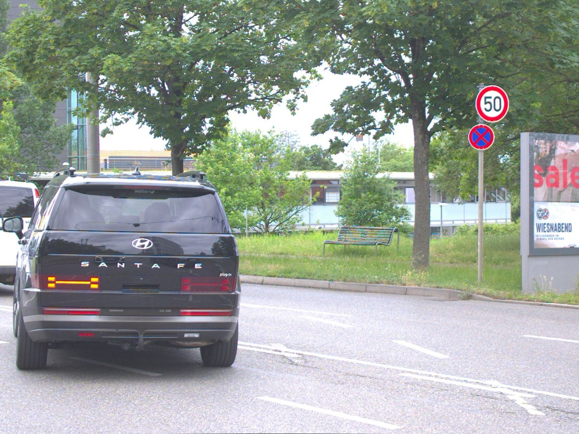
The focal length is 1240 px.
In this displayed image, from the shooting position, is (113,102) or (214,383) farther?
(113,102)

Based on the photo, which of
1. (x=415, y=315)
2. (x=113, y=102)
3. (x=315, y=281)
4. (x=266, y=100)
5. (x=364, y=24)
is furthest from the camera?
(x=266, y=100)

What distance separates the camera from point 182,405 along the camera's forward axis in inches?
358

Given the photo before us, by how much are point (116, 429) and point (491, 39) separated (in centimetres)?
1830

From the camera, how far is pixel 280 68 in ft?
87.8

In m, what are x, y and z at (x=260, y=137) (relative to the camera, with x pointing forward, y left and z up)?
(74.00, 1.73, 4.70)

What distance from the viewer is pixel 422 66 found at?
22.3 meters

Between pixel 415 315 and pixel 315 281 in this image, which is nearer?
pixel 415 315

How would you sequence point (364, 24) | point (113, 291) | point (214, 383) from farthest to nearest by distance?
point (364, 24) > point (214, 383) > point (113, 291)

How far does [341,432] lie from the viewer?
816 centimetres

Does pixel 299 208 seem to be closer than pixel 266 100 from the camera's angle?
No

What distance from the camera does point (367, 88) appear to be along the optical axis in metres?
23.0

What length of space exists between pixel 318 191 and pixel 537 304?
186 ft

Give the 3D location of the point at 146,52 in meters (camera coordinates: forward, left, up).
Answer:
(26.11, 3.01, 3.45)

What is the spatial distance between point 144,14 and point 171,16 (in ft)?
8.22

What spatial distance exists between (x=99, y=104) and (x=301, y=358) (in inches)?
783

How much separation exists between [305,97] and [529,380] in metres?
16.9

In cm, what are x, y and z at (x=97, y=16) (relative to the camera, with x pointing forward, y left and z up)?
(2676, 417, 432)

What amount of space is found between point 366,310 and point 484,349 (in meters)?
5.02

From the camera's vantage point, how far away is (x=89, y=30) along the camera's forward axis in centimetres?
2702

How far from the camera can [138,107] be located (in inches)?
1162

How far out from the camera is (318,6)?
2384 centimetres

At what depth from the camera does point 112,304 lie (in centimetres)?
944
